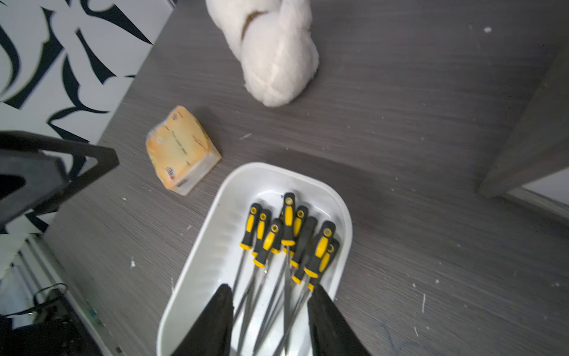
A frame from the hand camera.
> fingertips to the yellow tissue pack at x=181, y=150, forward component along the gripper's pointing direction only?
About 253 mm.
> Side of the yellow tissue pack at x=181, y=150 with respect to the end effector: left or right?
Left, no doubt.
